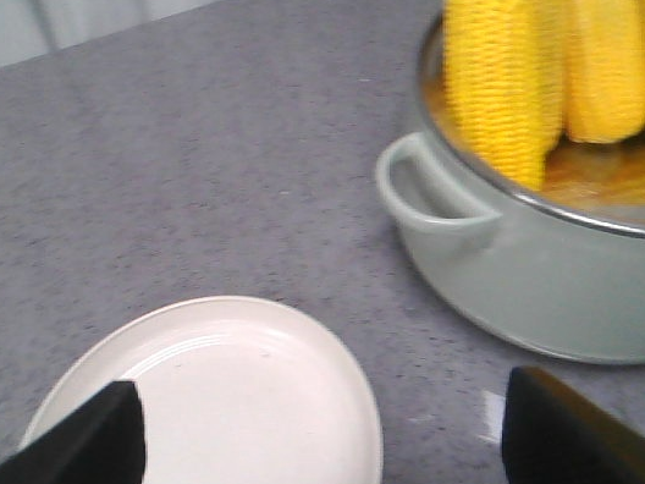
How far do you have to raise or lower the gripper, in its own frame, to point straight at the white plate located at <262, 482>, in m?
Move the gripper 0.159 m down.
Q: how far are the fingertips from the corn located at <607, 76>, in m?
roughly 0.321 m
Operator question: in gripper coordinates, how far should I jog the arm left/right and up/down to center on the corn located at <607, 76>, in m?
The gripper should go 0.170 m right and 0.040 m up.
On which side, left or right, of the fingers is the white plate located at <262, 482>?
The white plate located at <262, 482>? left.
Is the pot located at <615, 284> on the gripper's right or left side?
The pot located at <615, 284>? right.
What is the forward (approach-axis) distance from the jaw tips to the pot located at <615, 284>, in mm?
Approximately 154 mm.
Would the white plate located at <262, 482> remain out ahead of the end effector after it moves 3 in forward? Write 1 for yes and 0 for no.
1
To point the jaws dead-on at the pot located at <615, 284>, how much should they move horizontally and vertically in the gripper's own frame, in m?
The alignment correction needed for the pot located at <615, 284> in the gripper frame is 0.136 m right and 0.042 m down.
